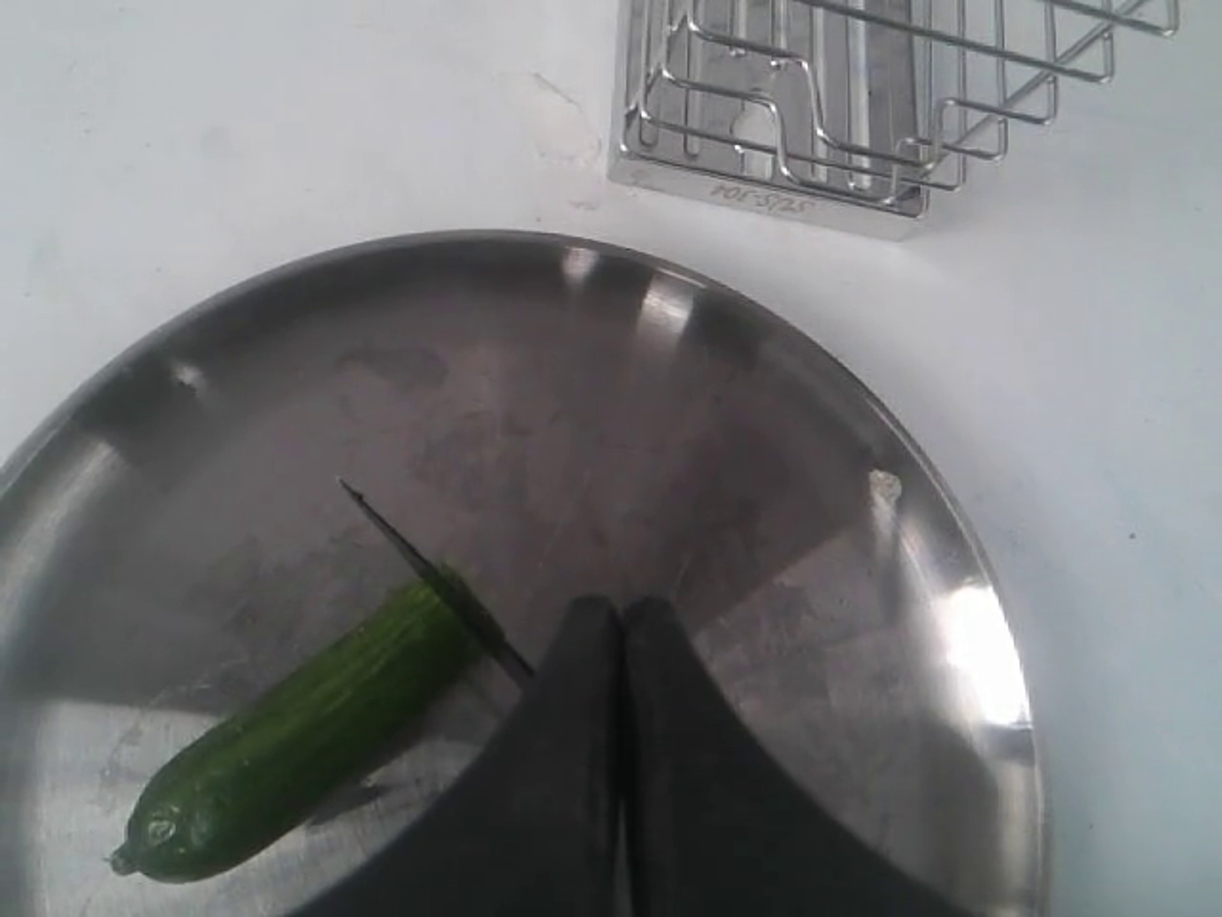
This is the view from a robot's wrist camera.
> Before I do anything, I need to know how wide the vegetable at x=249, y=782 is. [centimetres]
around 2.3 cm
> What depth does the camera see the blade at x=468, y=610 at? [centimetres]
around 22.2 cm
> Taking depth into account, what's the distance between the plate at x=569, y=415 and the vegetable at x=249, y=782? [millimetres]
around 115 mm
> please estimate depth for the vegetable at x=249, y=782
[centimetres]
around 18.0 cm
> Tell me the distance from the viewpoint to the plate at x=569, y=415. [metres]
around 0.251 m
